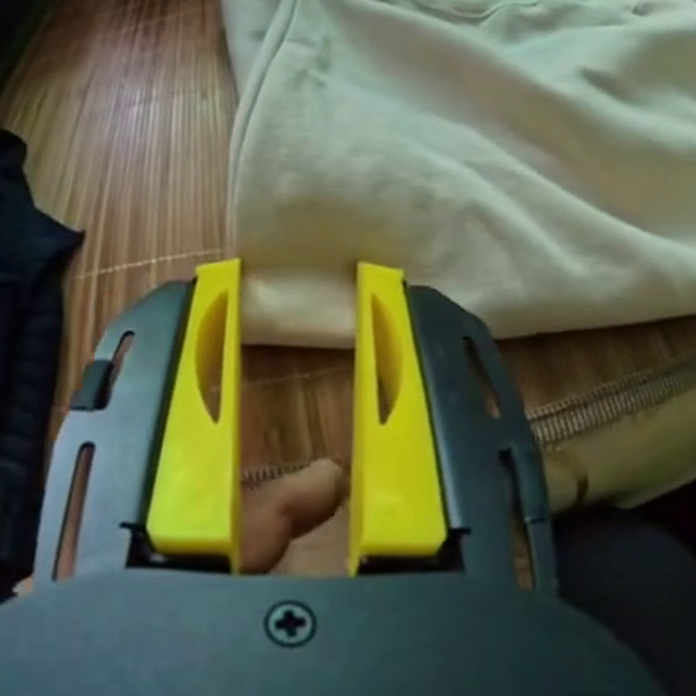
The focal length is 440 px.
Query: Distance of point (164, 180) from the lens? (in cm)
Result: 54.4 centimeters from the camera.
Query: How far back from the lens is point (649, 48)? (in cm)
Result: Around 47.3 centimeters.
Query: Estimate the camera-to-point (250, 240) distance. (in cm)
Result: Somewhere near 44.4 centimeters.
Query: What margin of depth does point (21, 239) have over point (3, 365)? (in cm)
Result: Something like 6.1 centimeters.
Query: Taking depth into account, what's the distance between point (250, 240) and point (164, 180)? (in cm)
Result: It's about 21.4 centimeters.
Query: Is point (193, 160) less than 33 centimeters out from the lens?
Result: No.
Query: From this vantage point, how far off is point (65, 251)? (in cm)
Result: That's 48.7 centimeters.
